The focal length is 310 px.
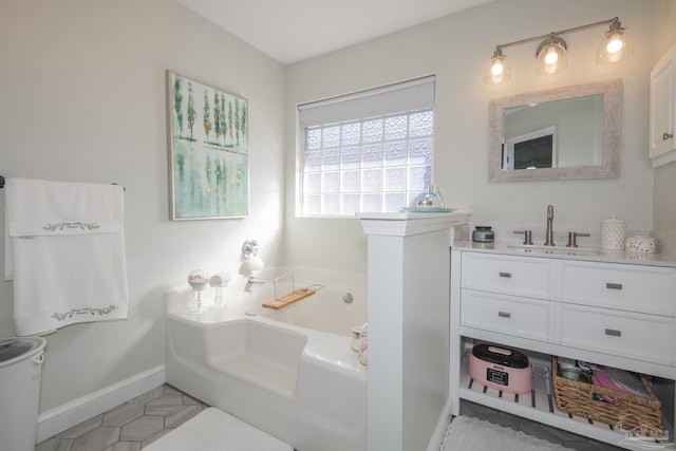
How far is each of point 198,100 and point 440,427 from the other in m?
2.52

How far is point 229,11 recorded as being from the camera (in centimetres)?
222

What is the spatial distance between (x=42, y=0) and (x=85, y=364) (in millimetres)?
1883

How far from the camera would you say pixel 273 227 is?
2.96 meters

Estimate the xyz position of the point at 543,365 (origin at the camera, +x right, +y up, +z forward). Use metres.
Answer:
(1.32, -0.90, 2.02)

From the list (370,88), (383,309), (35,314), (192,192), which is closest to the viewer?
(383,309)

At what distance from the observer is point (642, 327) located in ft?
4.50

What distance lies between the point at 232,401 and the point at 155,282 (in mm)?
907

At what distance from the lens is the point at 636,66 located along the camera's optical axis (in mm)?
1749

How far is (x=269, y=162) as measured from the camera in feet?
9.51

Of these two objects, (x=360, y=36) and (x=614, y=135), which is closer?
(x=614, y=135)

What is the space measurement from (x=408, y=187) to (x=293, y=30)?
5.04ft

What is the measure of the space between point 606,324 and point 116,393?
2.62m

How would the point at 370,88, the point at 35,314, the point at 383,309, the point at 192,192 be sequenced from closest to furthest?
the point at 383,309
the point at 35,314
the point at 192,192
the point at 370,88

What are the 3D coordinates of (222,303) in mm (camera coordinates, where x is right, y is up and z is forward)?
(-838, -566, 2275)

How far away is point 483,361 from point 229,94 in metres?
2.56

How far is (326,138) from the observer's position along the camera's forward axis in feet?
9.77

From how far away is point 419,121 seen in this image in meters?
2.53

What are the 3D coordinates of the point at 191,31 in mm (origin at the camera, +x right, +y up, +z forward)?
(-1027, 1364, 2205)

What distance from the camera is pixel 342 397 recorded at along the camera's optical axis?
1.32 m

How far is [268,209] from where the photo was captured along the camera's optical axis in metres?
2.91

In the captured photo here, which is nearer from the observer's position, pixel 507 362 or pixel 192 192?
pixel 507 362

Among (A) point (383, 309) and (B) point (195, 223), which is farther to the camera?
(B) point (195, 223)
